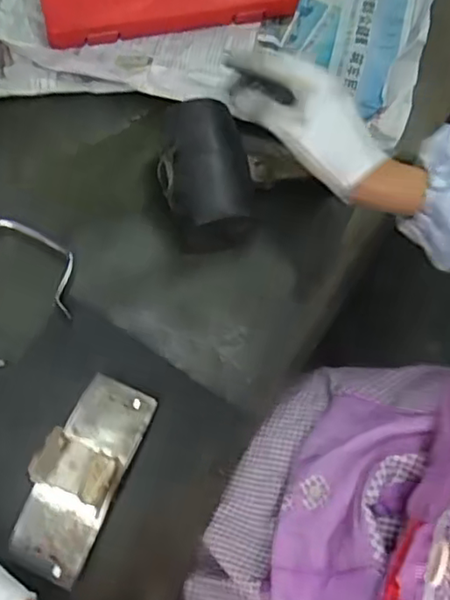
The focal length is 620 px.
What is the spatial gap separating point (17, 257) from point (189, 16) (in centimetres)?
29.7

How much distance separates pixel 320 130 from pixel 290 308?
158mm

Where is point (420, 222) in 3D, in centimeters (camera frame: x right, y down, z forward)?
(14.5, -5.9, 48.3)

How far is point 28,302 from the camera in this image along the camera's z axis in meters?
0.55

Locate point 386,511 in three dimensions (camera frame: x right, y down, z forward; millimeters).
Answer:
(108, 143, 439)

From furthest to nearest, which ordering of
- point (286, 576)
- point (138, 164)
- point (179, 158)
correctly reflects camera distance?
1. point (138, 164)
2. point (179, 158)
3. point (286, 576)

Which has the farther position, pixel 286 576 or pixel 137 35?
pixel 137 35

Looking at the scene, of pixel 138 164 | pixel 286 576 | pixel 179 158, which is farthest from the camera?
pixel 138 164

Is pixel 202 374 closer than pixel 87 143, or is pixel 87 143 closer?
pixel 202 374

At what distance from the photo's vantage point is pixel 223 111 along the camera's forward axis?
20.83 inches

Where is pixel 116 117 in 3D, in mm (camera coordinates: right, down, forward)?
(-105, -175, 585)

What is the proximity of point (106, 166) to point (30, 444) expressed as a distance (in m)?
0.26

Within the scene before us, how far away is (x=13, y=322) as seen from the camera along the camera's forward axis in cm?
54.1

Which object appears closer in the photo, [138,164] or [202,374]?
[202,374]

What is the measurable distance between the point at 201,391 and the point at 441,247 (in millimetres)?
215

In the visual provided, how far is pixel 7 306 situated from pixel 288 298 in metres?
0.25

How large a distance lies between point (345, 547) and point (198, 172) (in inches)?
11.67

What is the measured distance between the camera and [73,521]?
0.41m

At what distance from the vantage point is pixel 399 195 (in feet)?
1.55

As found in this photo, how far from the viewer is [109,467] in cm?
37.1

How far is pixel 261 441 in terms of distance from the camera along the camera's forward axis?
580mm

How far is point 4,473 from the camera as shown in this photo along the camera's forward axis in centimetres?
46.1

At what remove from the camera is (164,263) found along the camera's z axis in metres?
0.55
